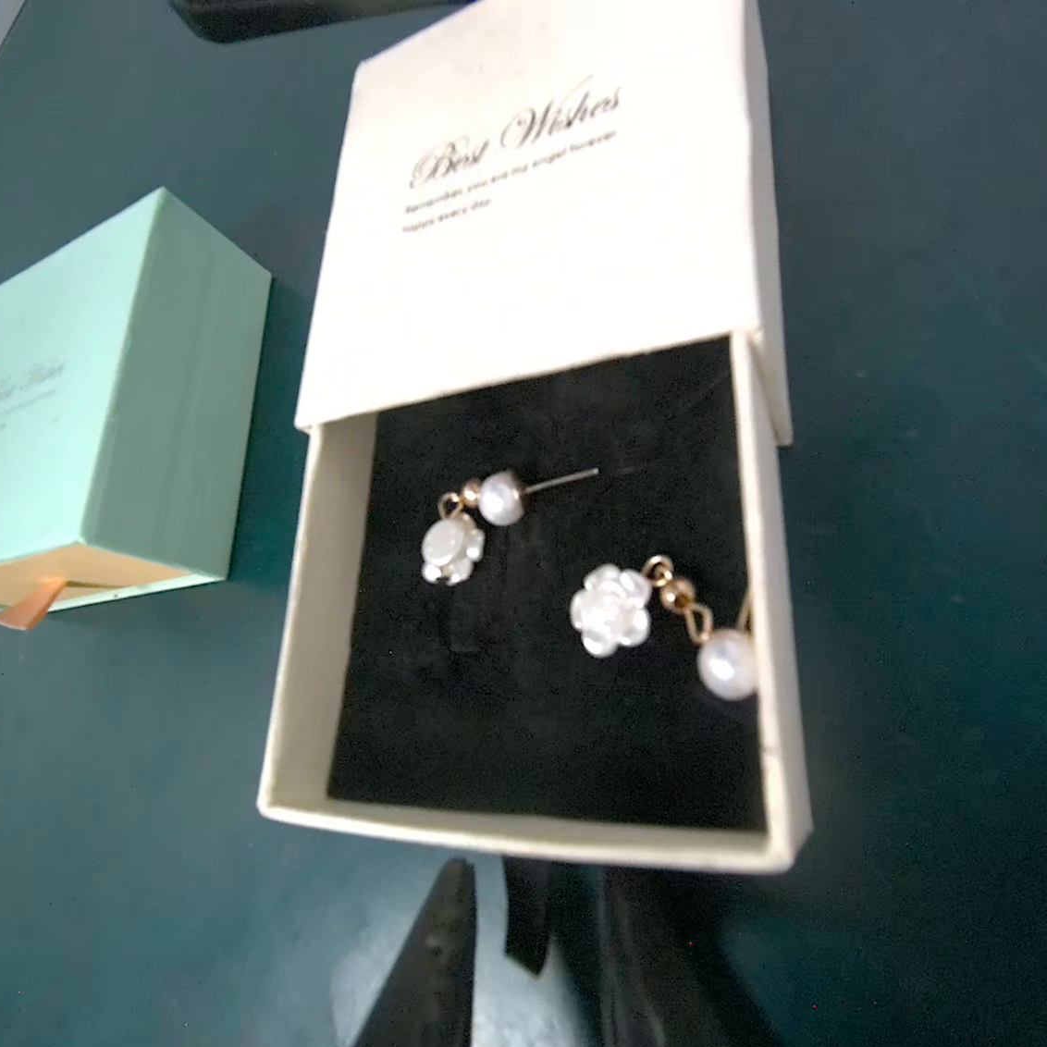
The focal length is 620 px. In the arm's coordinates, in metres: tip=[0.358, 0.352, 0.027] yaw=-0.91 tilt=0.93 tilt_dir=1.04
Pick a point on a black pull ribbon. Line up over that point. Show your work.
Black pull ribbon: pixel (526, 923)
Going straight down, the gripper lands at: (549, 894)
Gap right in the picture ≈ -0.003 m
Gap up in the picture ≈ -0.004 m
Picture right, in the arm's axes = (cos(yaw), sin(yaw)) = (cos(-0.91), sin(-0.91)) = (0.614, -0.790)
Picture up, in the arm's axes = (-sin(yaw), cos(yaw)) = (0.790, 0.614)
Move = gap right × picture right + gap up × picture up = -0.003 × (0.614, -0.790) + (-0.004) × (0.790, 0.614) = (-0.005, 0.000) m
New position = tip + move = (0.358, 0.352) + (-0.005, 0.000) = (0.353, 0.352) m
Distance to move = √((-0.005)² + 0.000²) = 0.005 m
Lined up to begin with (within 0.02 m)? 0.005 < 0.02, so yes
